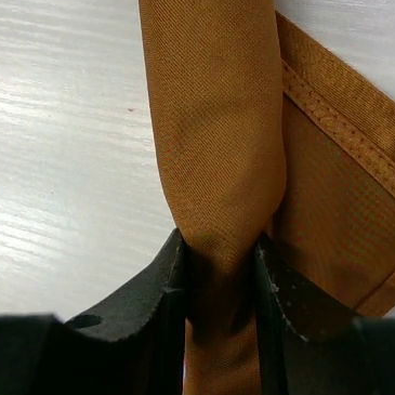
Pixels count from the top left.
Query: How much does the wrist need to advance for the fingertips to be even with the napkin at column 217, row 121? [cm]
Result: Approx. 1.0 cm.
